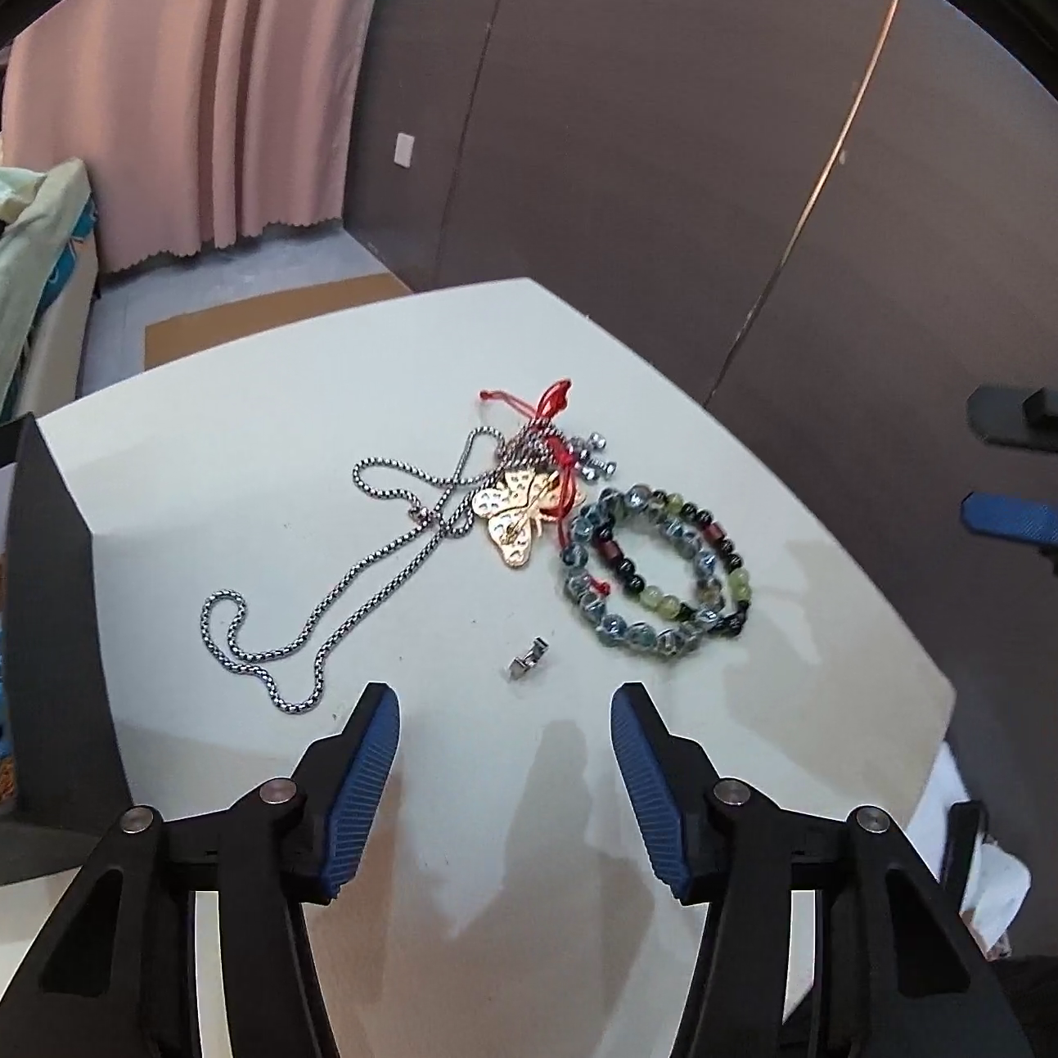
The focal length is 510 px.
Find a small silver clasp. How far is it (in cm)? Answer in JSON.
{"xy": [528, 656], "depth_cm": 14.8}
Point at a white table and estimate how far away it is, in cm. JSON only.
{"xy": [253, 453], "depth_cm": 17.5}
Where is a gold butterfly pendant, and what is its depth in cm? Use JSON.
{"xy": [519, 518], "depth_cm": 17.8}
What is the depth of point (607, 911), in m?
0.11
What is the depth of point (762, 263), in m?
0.45
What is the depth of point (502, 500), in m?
0.18
